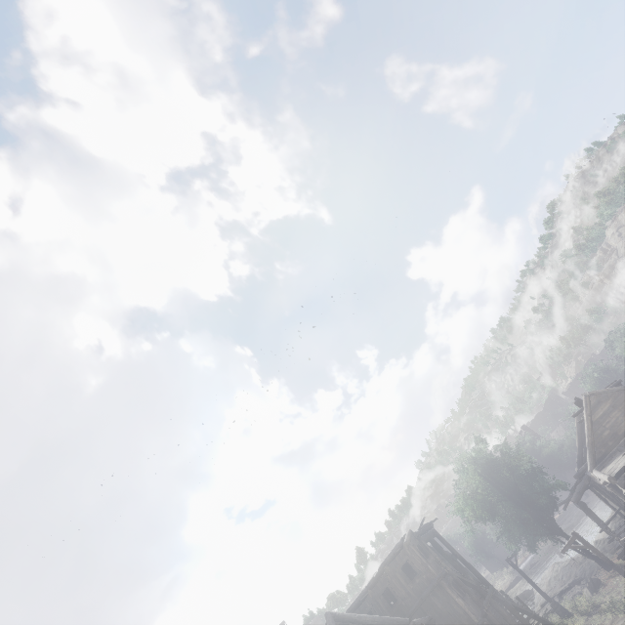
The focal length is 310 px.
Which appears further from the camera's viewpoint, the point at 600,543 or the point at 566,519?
the point at 566,519

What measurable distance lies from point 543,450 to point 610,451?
47830 mm

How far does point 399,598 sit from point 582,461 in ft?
67.0

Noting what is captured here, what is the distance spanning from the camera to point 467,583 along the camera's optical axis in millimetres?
22891

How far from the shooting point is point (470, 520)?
28812mm

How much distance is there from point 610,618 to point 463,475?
505 inches

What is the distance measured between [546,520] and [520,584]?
35.9 metres

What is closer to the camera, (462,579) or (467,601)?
(467,601)

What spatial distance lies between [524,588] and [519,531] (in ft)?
116

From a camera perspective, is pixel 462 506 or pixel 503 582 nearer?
pixel 462 506

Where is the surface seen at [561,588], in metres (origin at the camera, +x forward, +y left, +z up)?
(30.80, -24.49, -27.19)

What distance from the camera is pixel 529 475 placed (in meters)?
32.0

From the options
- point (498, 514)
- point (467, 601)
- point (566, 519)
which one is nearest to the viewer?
point (467, 601)

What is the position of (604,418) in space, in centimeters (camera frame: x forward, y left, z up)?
(2186, -2046, -741)

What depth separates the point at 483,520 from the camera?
94.5ft

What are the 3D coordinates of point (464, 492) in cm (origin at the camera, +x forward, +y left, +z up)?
(3070, -1492, -1770)

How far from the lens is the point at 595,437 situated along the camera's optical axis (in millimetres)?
21766

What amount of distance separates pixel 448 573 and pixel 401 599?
12.5ft

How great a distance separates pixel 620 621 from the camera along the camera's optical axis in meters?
19.2

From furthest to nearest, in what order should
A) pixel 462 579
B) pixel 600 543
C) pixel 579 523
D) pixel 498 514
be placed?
pixel 579 523
pixel 600 543
pixel 498 514
pixel 462 579

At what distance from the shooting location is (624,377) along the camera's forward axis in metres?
60.2

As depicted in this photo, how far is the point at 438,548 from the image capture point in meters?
25.1

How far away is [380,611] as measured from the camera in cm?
2206
